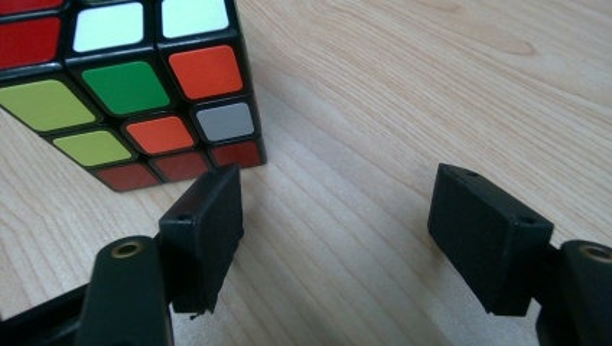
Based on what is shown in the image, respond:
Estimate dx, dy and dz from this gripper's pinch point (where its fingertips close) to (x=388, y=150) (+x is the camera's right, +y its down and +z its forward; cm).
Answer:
(2.3, -1.5, 0.7)

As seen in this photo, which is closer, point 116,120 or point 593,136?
point 116,120

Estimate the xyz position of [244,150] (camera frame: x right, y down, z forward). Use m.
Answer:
(-0.020, -0.007, 0.101)

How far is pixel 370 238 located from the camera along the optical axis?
0.10 m

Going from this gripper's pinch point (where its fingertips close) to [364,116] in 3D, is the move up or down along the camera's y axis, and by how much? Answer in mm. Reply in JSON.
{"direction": "up", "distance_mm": 29}

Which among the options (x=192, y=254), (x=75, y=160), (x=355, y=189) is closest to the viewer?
(x=192, y=254)

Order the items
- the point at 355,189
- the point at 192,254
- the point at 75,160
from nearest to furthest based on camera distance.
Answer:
the point at 192,254 < the point at 75,160 < the point at 355,189

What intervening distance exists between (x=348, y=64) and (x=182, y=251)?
0.364ft

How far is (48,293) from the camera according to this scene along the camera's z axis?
0.10 metres

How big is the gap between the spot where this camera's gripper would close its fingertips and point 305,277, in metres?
0.03

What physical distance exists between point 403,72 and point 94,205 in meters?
0.13

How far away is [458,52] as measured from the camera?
0.475ft

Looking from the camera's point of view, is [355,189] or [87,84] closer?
[87,84]

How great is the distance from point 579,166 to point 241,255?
0.13m

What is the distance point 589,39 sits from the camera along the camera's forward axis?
0.486 feet

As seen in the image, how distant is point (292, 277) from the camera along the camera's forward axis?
0.319 ft

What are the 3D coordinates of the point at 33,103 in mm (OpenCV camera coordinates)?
(-61, -16, 70)

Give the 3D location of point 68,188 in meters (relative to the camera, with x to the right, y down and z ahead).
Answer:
(-0.085, 0.006, 0.112)

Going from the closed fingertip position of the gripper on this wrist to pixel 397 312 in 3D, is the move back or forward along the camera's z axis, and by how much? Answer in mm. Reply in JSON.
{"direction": "back", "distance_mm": 20}

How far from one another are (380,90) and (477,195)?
0.07 meters

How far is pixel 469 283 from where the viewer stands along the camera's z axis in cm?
7.4

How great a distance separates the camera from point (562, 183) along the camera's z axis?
0.367ft

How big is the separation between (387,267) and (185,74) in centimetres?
8.0

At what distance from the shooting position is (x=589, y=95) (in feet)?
0.43

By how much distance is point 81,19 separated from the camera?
7.1cm

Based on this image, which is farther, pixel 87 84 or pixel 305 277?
pixel 305 277

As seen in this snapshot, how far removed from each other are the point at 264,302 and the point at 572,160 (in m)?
0.12
